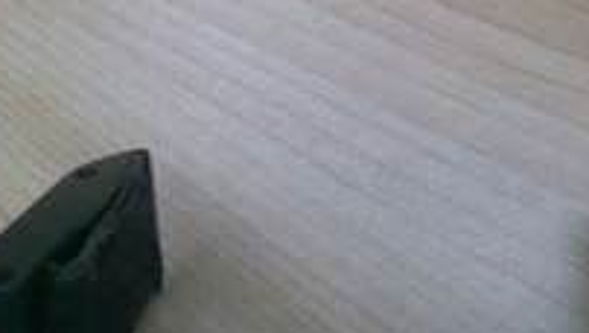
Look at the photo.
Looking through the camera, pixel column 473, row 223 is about 10.6 cm away.
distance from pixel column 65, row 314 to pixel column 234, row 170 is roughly 5.3 cm
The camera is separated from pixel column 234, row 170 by 11.4 cm.
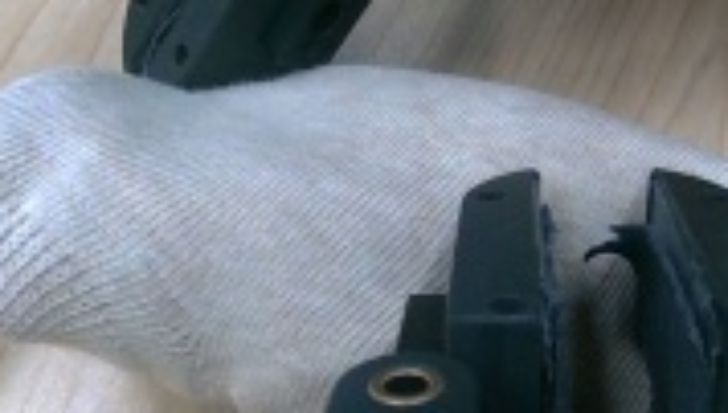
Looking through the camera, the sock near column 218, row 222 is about 9.5 cm away.
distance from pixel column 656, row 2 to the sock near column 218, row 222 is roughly 9.8 cm
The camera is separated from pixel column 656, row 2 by 15.5 cm.
